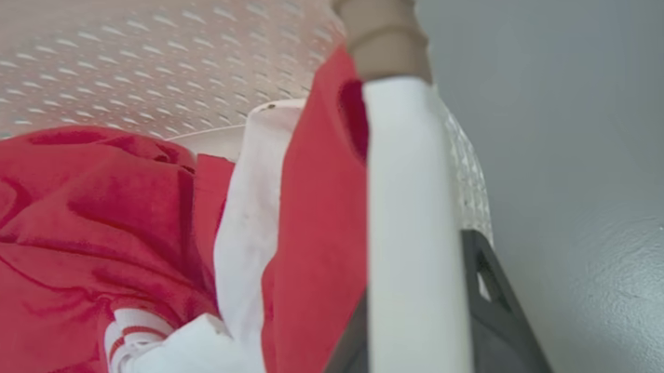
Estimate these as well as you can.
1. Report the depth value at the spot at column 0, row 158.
Around 0.218 metres.
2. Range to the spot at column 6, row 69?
Around 0.199 metres.
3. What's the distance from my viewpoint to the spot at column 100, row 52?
Around 0.193 metres.
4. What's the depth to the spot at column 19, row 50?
Around 0.189 metres.
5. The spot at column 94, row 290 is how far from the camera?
Around 0.190 metres.
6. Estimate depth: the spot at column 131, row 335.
Around 0.182 metres.
